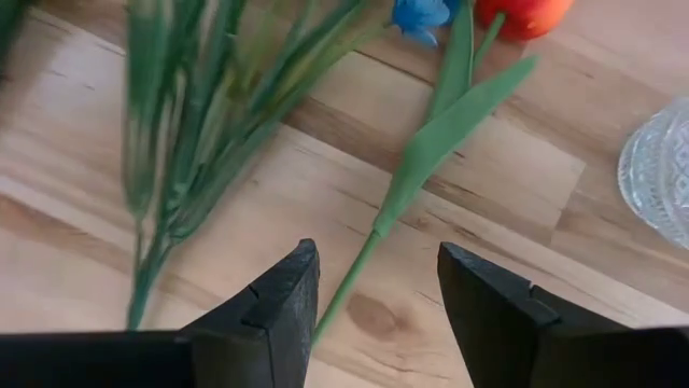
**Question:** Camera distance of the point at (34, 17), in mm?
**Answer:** 163 millimetres

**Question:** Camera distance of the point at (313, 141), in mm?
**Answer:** 163 millimetres

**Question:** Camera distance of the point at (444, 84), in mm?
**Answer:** 151 millimetres

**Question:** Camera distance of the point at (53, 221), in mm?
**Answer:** 168 millimetres

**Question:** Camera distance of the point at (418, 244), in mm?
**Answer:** 165 millimetres

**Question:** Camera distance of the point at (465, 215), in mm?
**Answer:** 164 millimetres

